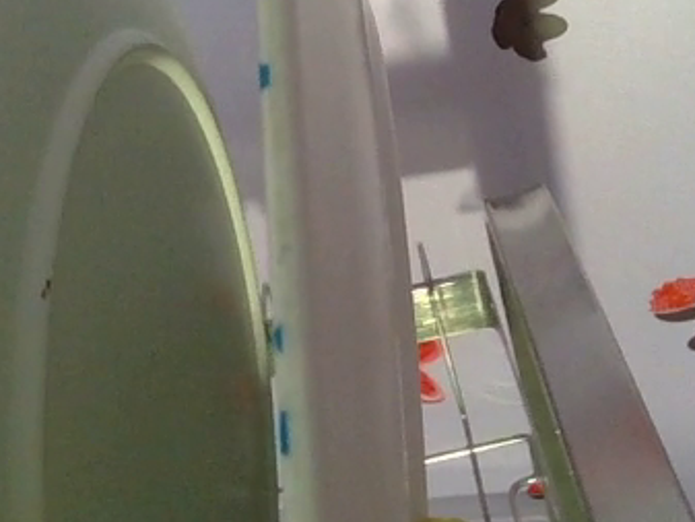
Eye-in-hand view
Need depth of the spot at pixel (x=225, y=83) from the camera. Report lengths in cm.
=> Roughly 39.2cm.
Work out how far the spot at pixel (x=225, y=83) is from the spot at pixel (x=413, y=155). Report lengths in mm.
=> They're about 99mm apart.
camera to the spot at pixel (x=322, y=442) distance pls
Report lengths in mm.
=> Roughly 61mm.
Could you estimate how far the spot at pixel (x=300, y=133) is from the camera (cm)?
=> It's 6.7cm away.
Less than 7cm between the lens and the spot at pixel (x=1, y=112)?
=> No.
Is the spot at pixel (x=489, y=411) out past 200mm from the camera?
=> Yes.
